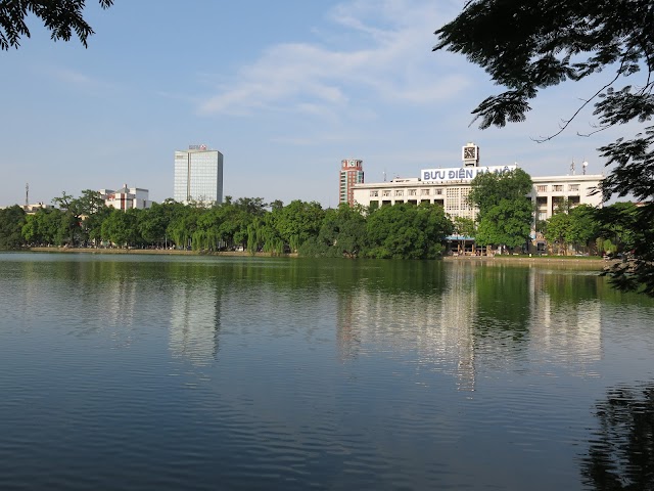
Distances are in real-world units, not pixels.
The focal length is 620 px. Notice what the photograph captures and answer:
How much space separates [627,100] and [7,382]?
11.2m

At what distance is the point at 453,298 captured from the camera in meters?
29.0

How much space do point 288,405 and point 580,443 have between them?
4465mm

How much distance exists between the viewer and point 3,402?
10.0 meters

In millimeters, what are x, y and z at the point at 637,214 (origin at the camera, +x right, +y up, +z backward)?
(4142, 416, -8266)

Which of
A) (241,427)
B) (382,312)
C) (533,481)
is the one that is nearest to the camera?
(533,481)

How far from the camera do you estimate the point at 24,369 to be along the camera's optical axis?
12.2 metres

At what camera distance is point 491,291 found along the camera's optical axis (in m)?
33.9

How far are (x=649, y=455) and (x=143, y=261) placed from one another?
2609 inches

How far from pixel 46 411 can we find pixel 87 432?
1.32 m

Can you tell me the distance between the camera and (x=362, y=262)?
2933 inches

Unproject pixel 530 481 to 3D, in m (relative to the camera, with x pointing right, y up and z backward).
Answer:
(2.46, -2.84, -7.46)

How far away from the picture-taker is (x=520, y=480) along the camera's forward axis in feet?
24.5

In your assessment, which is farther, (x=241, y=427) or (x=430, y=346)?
(x=430, y=346)

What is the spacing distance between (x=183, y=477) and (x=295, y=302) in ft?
59.9

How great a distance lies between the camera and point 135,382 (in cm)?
1150

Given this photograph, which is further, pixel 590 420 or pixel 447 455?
pixel 590 420

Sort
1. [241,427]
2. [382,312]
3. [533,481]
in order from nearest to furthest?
[533,481]
[241,427]
[382,312]

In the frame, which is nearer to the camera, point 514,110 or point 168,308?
point 514,110

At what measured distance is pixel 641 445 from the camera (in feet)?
28.3

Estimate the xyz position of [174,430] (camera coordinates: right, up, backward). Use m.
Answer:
(-2.18, -2.64, -8.84)

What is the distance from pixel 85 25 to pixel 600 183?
272 inches

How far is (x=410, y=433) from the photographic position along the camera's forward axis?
9.00m
